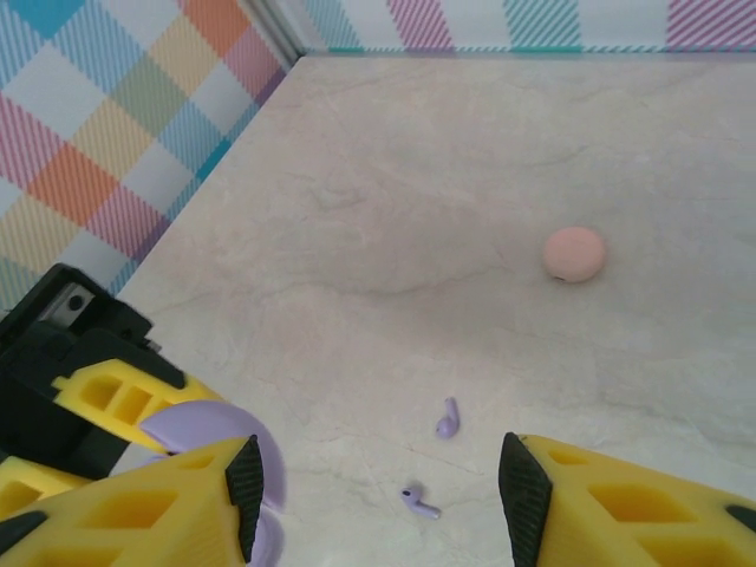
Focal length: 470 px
Would the NumPy slice img[:, :img.shape[1] // 2] include the pink disc? -> no
If the image's left-right axis were kept as is, which side of the pink disc would the purple earbud @ (447,428) be on: right or left? -> left
